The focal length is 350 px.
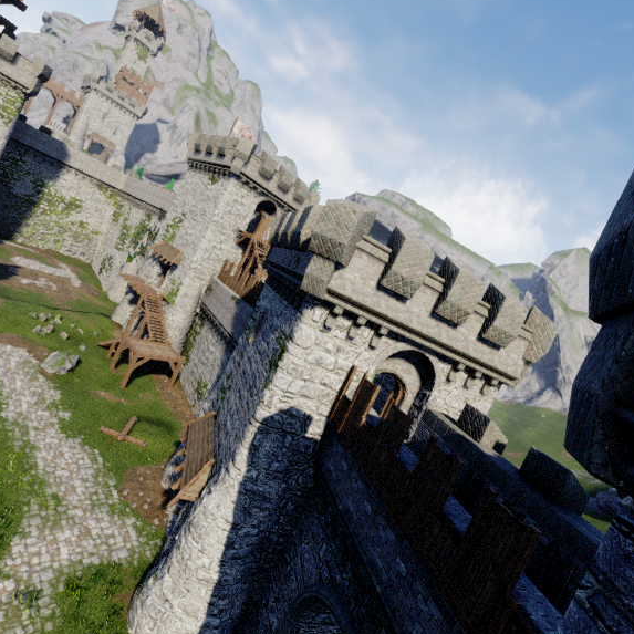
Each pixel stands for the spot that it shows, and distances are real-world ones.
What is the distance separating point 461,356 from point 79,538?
1808 centimetres

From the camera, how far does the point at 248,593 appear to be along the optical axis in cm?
1430

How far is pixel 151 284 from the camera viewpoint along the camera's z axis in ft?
127

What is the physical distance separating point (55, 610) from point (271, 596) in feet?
24.7

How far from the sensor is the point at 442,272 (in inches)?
533

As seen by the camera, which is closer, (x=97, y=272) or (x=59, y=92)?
(x=97, y=272)

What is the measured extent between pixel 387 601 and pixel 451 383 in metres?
8.61

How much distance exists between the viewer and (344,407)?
500 inches

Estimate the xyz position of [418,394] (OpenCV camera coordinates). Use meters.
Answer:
(4.42, 3.31, 15.24)

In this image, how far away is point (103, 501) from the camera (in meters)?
18.5

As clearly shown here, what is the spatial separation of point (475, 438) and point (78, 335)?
3548 cm

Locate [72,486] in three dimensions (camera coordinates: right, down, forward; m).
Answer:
(-12.12, 8.38, 18.52)

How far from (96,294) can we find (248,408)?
42.7m

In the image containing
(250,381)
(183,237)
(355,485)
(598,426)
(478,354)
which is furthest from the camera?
(183,237)

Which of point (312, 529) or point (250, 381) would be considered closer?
point (312, 529)

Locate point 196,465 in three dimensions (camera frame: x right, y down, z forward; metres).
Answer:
(-5.15, 6.35, 15.76)

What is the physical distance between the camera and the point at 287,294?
1518cm

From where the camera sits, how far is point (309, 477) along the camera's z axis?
13.9 m

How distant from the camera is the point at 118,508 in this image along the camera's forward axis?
18.5m

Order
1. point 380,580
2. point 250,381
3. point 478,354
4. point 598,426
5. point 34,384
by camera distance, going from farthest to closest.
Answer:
point 34,384
point 250,381
point 478,354
point 380,580
point 598,426

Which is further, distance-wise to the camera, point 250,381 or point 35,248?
point 35,248

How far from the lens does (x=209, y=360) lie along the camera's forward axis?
3065 cm

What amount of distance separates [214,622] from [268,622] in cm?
192
